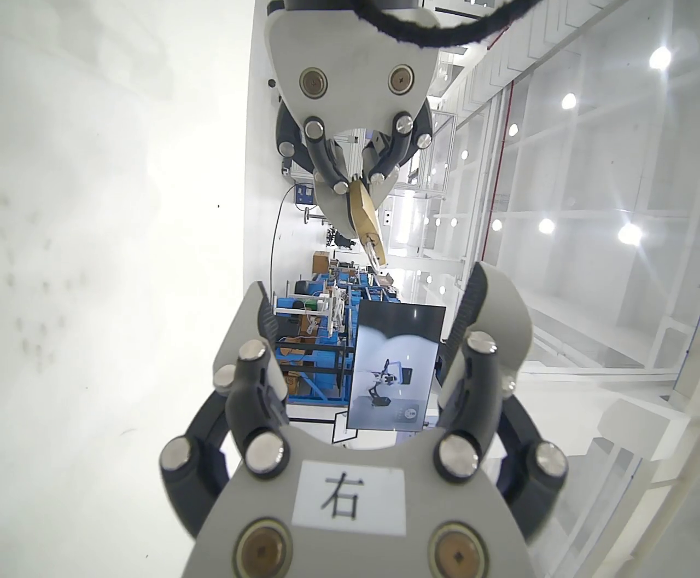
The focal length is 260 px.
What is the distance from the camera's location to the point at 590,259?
433.4 centimetres

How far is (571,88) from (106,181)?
6589mm

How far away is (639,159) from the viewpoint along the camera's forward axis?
3.512 m

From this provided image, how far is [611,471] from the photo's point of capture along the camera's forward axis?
12.053 ft

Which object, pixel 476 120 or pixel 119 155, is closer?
pixel 119 155

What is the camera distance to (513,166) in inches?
228.65

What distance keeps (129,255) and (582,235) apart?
19.400ft

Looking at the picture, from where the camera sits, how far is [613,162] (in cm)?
387.5

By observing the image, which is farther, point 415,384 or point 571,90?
point 571,90

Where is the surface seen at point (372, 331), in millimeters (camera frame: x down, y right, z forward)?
(485, 138, 2339)

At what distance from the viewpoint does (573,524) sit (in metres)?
4.089

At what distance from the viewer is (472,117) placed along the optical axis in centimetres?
670.5

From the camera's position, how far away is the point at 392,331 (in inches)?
93.28

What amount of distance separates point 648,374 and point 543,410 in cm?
216.2

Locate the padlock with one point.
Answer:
[366, 215]

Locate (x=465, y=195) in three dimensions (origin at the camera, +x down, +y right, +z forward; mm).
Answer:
(-2184, 2873, 7017)

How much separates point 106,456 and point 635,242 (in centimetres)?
558.4

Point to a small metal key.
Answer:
(371,253)
